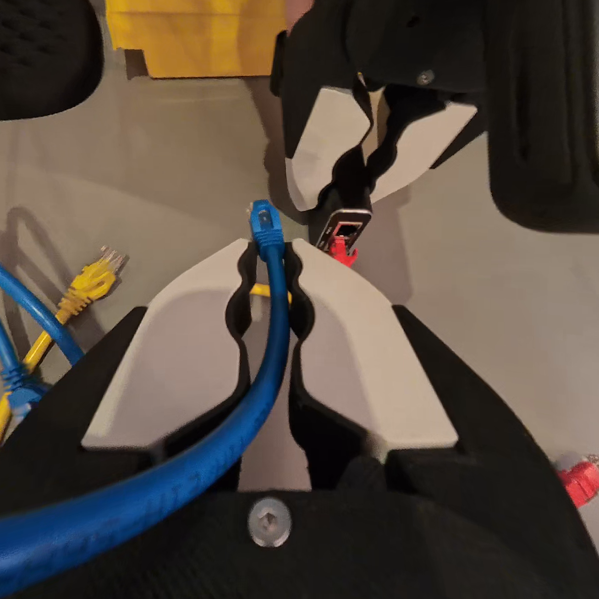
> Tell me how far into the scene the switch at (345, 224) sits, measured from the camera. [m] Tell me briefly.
The range from the camera to the switch at (345, 224) is 0.191 m.
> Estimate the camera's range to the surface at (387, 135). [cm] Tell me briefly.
Measured from the camera, the surface at (387, 135) is 17.4 cm away.
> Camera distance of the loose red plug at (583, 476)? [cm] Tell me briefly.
The loose red plug at (583, 476) lies at roughly 20.8 cm from the camera.
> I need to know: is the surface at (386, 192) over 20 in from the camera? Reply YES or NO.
NO
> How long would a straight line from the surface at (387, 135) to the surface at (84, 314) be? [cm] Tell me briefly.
The estimated distance from the surface at (84, 314) to the surface at (387, 135) is 17.8 cm.
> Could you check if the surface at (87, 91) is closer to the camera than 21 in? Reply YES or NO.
YES
